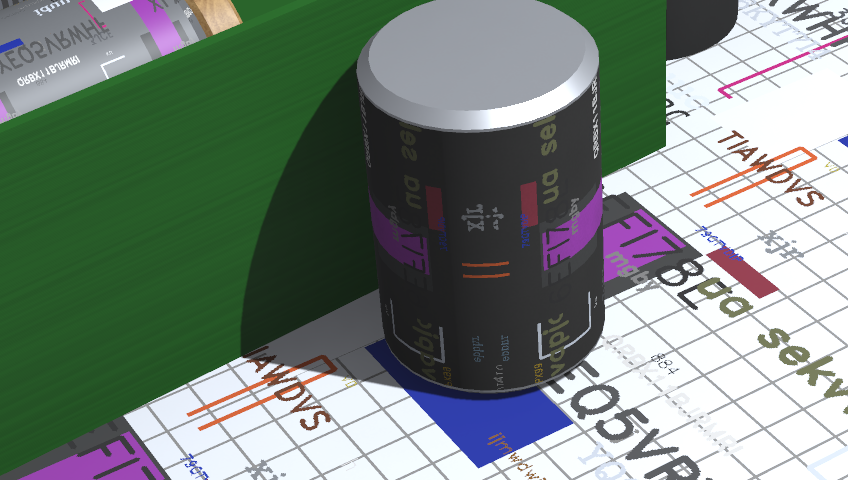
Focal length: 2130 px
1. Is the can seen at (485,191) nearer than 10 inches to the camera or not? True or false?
false
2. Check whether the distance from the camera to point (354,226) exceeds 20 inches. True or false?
true
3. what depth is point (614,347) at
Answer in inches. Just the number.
27.6
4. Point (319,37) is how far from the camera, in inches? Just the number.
26.2
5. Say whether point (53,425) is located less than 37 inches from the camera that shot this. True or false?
true
